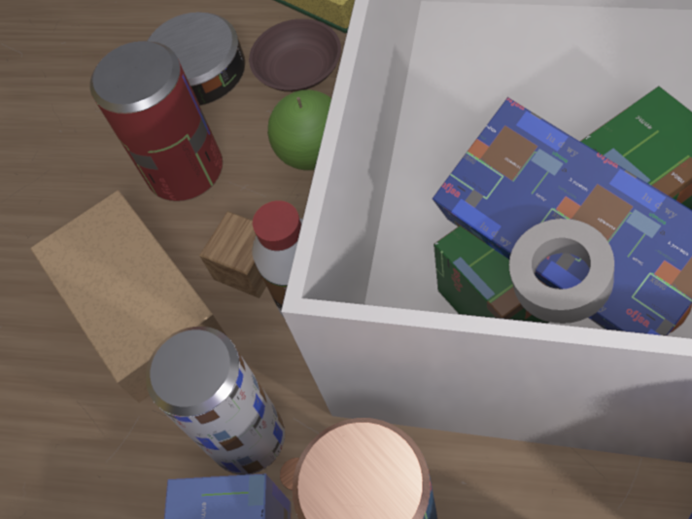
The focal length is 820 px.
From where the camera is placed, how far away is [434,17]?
0.730 m

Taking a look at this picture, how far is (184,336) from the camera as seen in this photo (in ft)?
1.518

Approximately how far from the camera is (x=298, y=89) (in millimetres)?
691

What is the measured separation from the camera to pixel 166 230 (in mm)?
663

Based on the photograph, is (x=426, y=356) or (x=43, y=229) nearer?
(x=426, y=356)

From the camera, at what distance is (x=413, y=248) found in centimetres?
62.0

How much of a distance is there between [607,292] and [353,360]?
145 millimetres

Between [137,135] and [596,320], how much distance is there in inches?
13.44

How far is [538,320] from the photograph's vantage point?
0.556 m

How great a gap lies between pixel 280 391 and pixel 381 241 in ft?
0.450

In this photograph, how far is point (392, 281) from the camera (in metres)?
0.609

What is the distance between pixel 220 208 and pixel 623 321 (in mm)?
338

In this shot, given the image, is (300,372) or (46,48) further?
(46,48)

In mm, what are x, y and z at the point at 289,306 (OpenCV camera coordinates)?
(-29, 24, 422)

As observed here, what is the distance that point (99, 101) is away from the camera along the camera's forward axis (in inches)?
22.73

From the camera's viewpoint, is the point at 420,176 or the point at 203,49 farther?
the point at 203,49

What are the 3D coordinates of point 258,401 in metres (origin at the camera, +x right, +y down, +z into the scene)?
(-0.053, 0.085, 0.493)
